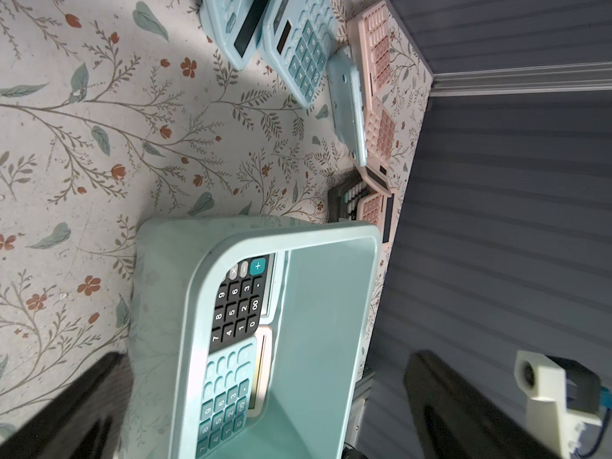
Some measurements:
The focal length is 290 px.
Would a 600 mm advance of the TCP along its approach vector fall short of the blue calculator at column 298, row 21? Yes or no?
no
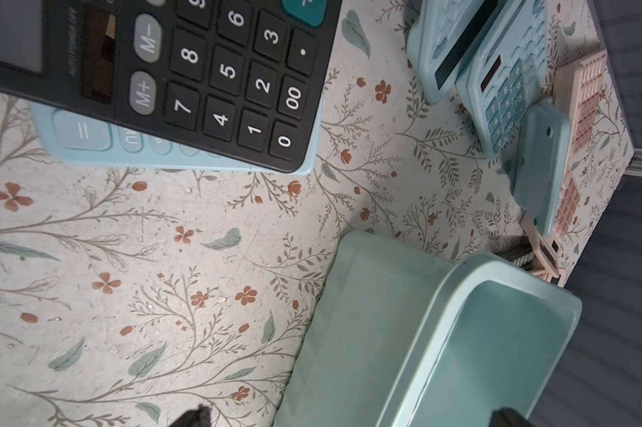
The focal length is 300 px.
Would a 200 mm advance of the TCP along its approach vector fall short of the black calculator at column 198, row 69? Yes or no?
no
